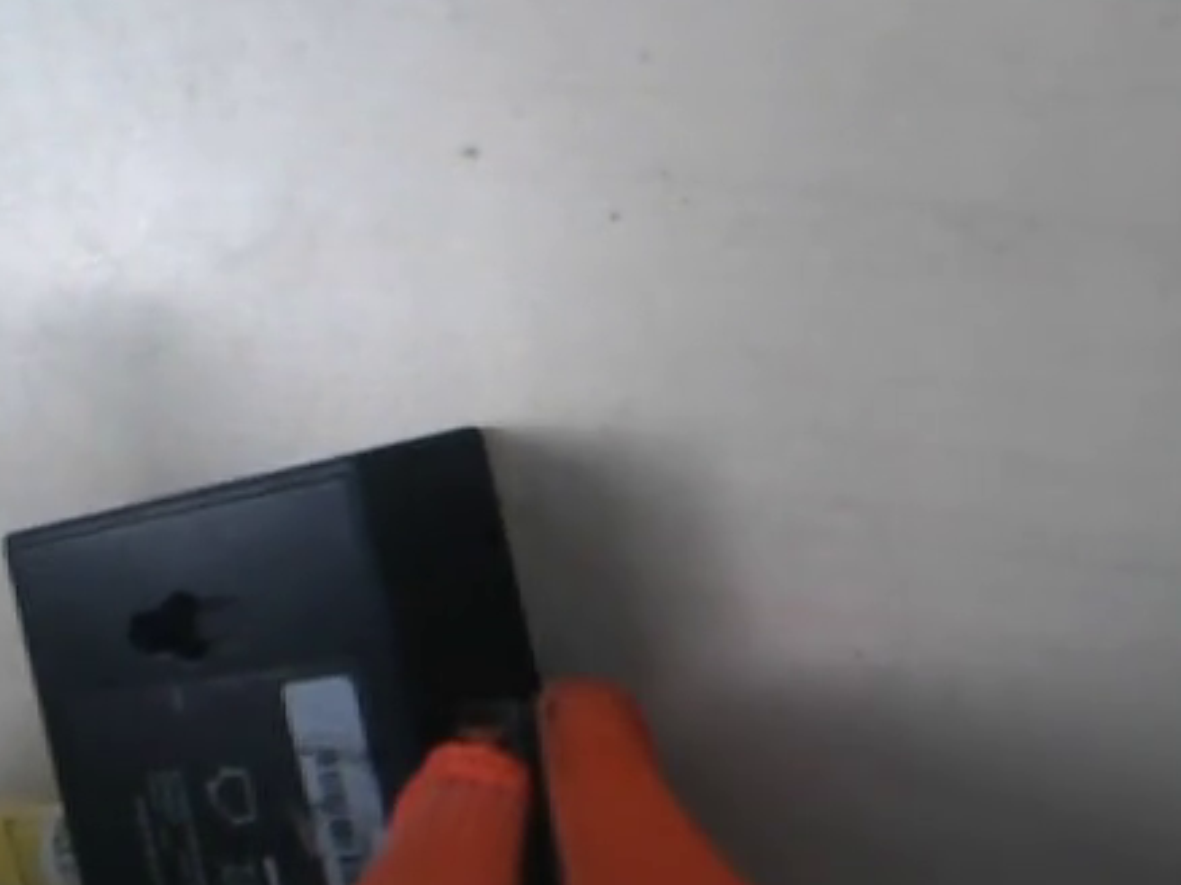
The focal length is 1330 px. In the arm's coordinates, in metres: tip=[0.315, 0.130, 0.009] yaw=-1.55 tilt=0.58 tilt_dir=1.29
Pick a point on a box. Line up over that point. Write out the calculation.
Box: pixel (235, 716)
Spot straight below the gripper: (675, 709)
Error right in the picture ~ -0.030 m
Error up in the picture ~ 0.005 m
Picture right, in the arm's axes = (cos(yaw), sin(yaw)) = (cos(-1.55), sin(-1.55)) = (0.021, -1.000)
Picture up, in the arm's axes = (-sin(yaw), cos(yaw)) = (1.000, 0.021)
Move = error right * picture right + error up * picture up = -0.030 * (0.021, -1.000) + 0.005 * (1.000, 0.021) = (0.004, 0.030) m
Goal = tip + move = (0.315, 0.130) + (0.004, 0.030) = (0.319, 0.160) m
Distance to move = sqrt(0.004**2 + 0.030**2) = 0.030 m
Lined up to begin with (within 0.02 m)? 0.030 >= 0.02, so no
